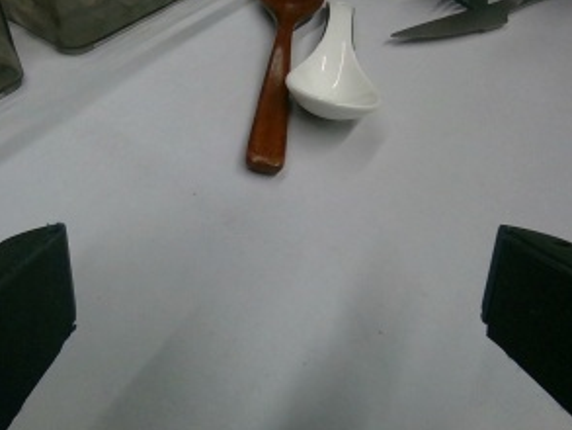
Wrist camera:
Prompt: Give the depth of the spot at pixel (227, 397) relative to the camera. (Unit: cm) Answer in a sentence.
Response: The depth of the spot at pixel (227, 397) is 11.8 cm.

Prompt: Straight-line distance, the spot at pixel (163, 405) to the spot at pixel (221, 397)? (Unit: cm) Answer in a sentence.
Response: The vector from the spot at pixel (163, 405) to the spot at pixel (221, 397) has a length of 1.6 cm.

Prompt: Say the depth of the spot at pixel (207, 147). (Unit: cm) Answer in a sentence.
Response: The spot at pixel (207, 147) is at a depth of 17.6 cm.

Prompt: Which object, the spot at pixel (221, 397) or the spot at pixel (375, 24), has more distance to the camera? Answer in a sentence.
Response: When the spot at pixel (221, 397) and the spot at pixel (375, 24) are compared by camera distance, the farther is the spot at pixel (375, 24).

